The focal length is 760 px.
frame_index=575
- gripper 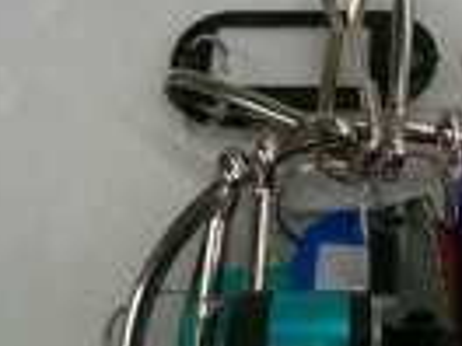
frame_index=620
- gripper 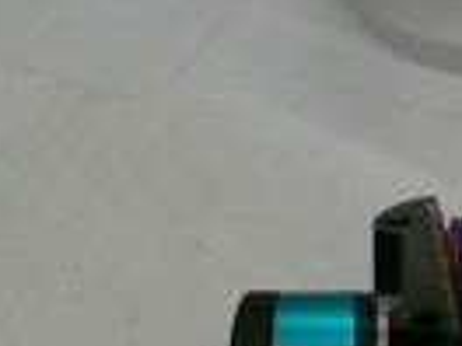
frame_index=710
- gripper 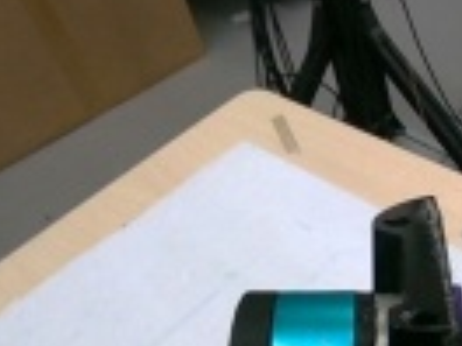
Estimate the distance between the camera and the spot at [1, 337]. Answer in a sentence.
The spot at [1, 337] sits 60.8 cm from the camera.
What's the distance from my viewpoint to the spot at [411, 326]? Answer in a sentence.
The depth at the spot at [411, 326] is 7.6 cm.
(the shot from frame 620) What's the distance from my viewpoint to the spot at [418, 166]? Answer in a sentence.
From the look of it, the spot at [418, 166] is 24.7 cm from the camera.
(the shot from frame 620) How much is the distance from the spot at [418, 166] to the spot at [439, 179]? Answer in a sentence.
The distance separating the spot at [418, 166] and the spot at [439, 179] is roughly 1.0 cm.
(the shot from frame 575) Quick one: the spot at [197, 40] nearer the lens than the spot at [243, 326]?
Nope
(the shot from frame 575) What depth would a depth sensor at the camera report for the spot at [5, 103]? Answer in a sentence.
From the look of it, the spot at [5, 103] is 15.4 cm from the camera.
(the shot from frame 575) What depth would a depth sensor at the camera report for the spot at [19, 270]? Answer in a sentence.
The distance from the camera to the spot at [19, 270] comes out to 14.2 cm.
